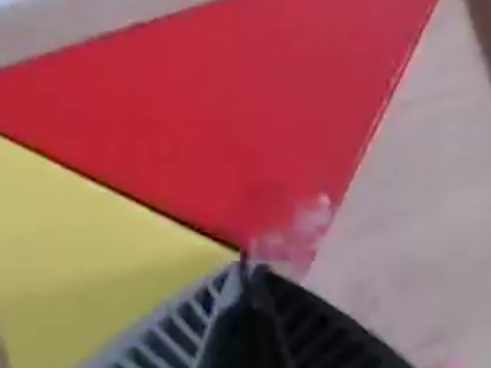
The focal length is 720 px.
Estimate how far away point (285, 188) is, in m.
0.117
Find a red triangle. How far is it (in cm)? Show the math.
Position in the image: (229, 111)
Opposite edges: (200, 4), (272, 230)
Span in pixels = √((272 − 200)² + (230 − 4)²) = 237 px
True span ≈ 3.8 cm
Distance from the camera = focal length × true span / span in pixels = 720 × 3.8 / 237 = 11.5 cm
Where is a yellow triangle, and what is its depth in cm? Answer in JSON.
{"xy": [75, 261], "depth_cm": 11.3}
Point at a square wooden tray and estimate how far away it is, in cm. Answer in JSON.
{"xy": [474, 247], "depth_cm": 12.6}
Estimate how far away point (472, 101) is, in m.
0.125
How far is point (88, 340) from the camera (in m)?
0.114
